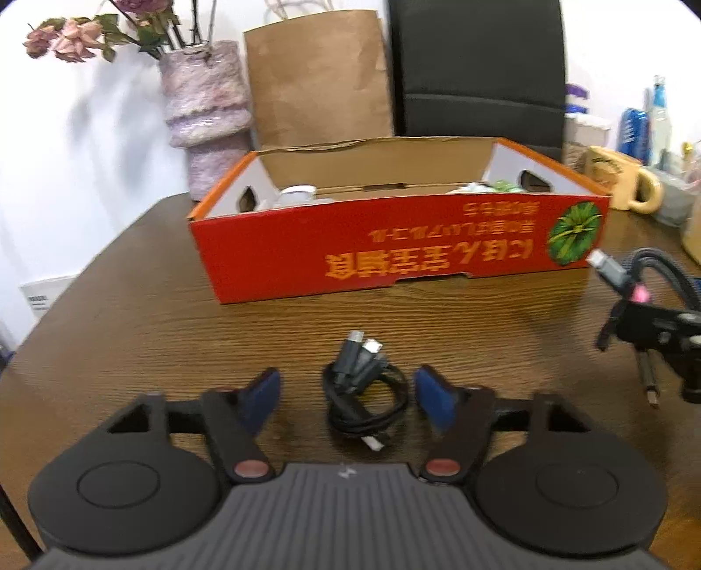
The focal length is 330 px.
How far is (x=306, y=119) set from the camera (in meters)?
0.433

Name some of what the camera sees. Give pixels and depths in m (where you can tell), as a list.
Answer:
- brown wooden table (131,333): 0.220 m
- small black cable coil (363,399)

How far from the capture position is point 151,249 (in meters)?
0.345

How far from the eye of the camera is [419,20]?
12.20 inches

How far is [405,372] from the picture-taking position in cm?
17.5

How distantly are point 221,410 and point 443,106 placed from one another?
44.1 cm

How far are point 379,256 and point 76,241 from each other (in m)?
0.828

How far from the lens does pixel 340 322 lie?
8.45 inches

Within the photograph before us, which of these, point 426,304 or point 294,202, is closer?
point 426,304

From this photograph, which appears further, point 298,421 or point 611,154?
point 611,154

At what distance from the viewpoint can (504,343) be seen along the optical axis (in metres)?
0.185

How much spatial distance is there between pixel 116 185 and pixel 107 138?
0.108 meters

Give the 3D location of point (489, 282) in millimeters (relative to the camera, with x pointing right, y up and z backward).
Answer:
(109, 8, -237)

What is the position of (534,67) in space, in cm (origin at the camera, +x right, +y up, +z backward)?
(26.4, 32.1, -32.7)

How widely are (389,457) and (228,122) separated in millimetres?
448

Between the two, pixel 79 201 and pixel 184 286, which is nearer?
pixel 184 286

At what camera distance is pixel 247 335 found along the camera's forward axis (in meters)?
0.211

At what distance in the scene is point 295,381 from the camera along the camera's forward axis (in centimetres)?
17.7
